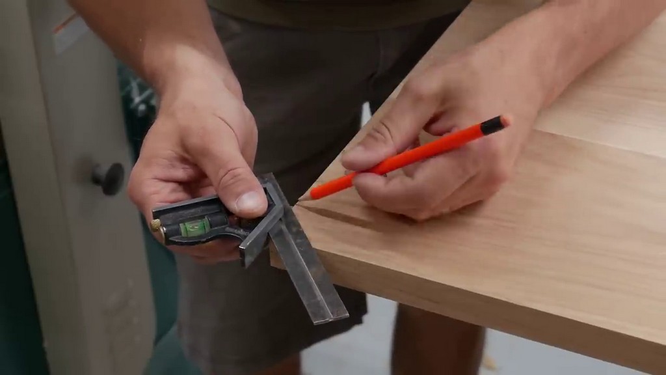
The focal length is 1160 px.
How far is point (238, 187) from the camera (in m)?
0.83
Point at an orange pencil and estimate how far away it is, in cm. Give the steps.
Position in the image: (413, 156)
Edges: (299, 200), (505, 120)
Size in the image = sqrt((505 - 299)^2 + (200 - 120)^2) = 221 px
Physical size: about 15.6 cm
Depth = focal length * physical size / size in the image = 1160 * 15.6 / 221 = 81.9 cm
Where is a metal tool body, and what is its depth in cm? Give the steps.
Position in the image: (254, 241)
Edges: (162, 206), (348, 313)
Size in the image = sqrt((348 - 162)^2 + (313 - 206)^2) = 215 px
Physical size: about 14.9 cm
Depth = focal length * physical size / size in the image = 1160 * 14.9 / 215 = 80.4 cm
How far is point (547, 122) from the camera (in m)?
0.91
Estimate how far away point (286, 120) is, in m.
1.19
